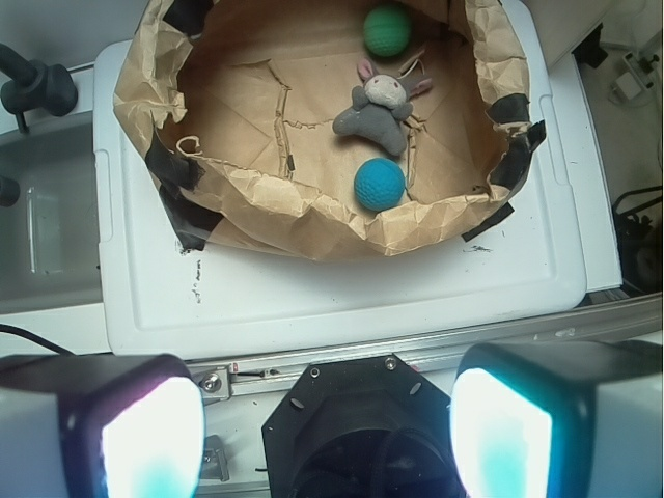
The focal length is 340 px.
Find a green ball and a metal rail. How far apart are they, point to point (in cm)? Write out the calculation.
Green ball: at (387, 31), depth ≈ 28.3 cm
Metal rail: at (415, 352), depth ≈ 27.9 cm
Gap across the image ≈ 27.2 cm
Depth gap = 28.3 − 27.9 = 0.4 cm
Straight-line distance = √(gap across the image² + depth gap²) = √(27.2² + 0.4²) = 27.2 cm
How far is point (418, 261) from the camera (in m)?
0.287
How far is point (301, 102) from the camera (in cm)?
30.2
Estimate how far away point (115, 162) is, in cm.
30.4
